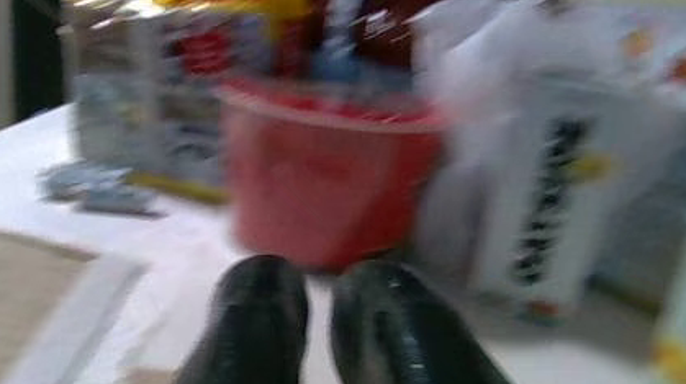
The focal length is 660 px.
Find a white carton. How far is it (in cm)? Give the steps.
Pixel: (549, 203)
Endpoints: (520, 312), (585, 79)
Size in the image = √((585 - 520)² + (312 - 79)²) = 242 px
Physical size ≈ 11.4 cm
Distance = focal length · physical size / size in the image = 660 · 11.4 / 242 = 31.1 cm
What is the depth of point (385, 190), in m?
0.331
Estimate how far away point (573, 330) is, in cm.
31.8
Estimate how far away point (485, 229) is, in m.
0.319
